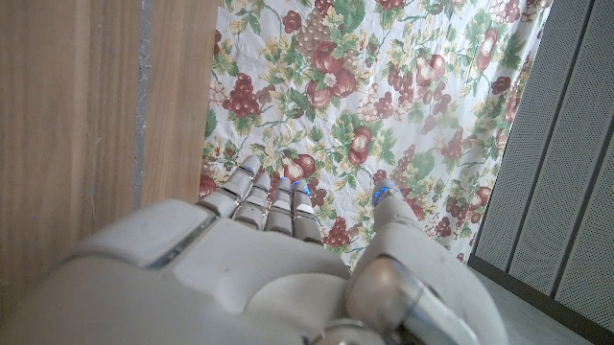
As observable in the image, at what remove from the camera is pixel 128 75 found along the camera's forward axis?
0.21 metres

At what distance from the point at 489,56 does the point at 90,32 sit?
809 millimetres

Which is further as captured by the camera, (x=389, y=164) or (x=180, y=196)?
(x=389, y=164)

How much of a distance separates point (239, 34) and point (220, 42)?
0.04m

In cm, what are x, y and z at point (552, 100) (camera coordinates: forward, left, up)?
(105.9, -119.0, 36.4)

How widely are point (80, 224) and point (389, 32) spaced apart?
63.4cm

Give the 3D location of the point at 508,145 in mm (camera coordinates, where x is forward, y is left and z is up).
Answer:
(1206, -1113, 181)

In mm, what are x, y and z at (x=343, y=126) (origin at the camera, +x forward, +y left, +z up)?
(558, -86, 128)

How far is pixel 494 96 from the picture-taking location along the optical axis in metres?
0.61

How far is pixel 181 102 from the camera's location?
13.28 inches

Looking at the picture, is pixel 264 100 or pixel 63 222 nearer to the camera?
pixel 63 222

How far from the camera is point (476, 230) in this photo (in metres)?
0.71

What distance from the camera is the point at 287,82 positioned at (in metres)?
0.51

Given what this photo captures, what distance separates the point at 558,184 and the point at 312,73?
1.30 metres

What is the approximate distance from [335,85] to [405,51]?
0.648 feet

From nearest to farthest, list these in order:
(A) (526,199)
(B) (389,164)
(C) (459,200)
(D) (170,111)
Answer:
(D) (170,111) < (B) (389,164) < (C) (459,200) < (A) (526,199)

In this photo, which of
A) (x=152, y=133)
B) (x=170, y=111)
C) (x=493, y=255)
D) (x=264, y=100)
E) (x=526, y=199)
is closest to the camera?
(x=152, y=133)

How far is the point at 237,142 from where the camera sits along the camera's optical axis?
0.52 metres

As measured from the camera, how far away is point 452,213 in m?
0.68

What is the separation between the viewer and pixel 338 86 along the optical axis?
20.96 inches

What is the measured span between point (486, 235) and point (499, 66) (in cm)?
107.7

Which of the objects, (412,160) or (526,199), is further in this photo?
(526,199)

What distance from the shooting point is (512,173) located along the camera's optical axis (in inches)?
46.63
